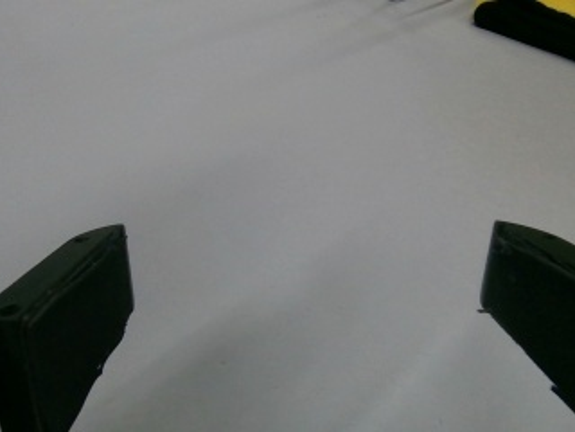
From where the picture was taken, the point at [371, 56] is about 27 centimeters away.
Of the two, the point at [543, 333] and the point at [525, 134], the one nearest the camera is the point at [543, 333].
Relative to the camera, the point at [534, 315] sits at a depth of 8 centimeters.
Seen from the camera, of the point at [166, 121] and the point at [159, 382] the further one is the point at [166, 121].
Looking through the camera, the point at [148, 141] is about 19 centimeters away.
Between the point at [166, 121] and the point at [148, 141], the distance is 2 centimeters.
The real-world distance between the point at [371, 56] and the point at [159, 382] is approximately 24 centimeters.
